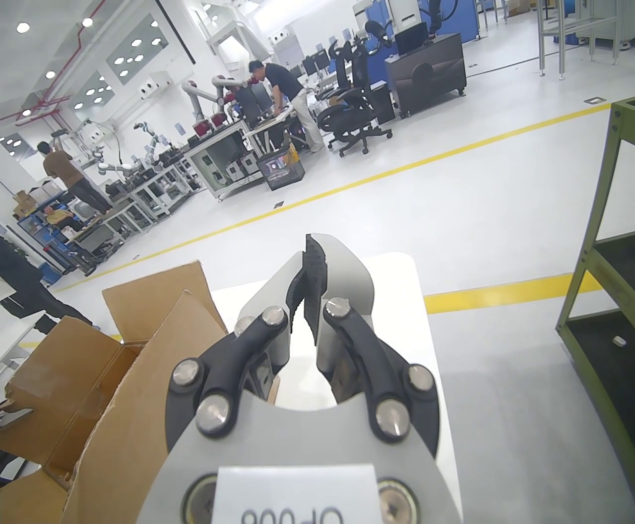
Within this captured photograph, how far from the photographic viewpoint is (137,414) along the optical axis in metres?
0.200

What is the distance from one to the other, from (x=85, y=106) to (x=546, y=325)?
8.998 meters

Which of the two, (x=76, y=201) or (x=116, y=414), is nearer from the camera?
(x=116, y=414)

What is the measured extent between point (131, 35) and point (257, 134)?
198.44 inches

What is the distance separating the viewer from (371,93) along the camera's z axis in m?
2.592

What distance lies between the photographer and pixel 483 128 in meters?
2.036

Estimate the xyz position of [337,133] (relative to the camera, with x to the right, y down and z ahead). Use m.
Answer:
(0.353, -1.475, 2.833)

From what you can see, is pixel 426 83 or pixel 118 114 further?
pixel 118 114

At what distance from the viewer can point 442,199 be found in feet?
5.226

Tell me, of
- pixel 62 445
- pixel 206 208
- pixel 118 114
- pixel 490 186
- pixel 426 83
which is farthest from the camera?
pixel 118 114

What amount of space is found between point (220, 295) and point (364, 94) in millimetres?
2803

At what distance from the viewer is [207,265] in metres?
2.347

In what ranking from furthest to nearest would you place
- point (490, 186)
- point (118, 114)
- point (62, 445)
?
point (118, 114) > point (490, 186) > point (62, 445)

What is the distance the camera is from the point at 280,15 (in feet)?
15.967

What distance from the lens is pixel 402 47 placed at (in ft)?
8.890

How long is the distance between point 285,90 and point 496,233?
9.995ft

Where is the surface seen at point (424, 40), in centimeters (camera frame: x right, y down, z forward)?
(140.8, -257.5, 262.2)

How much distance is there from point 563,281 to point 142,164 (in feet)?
19.818

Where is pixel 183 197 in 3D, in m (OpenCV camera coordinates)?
(-2.705, -1.253, 5.130)

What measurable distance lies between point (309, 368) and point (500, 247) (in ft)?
4.018

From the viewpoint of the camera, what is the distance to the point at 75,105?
5.507 meters

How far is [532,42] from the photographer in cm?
314.3

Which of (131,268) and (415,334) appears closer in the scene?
(415,334)
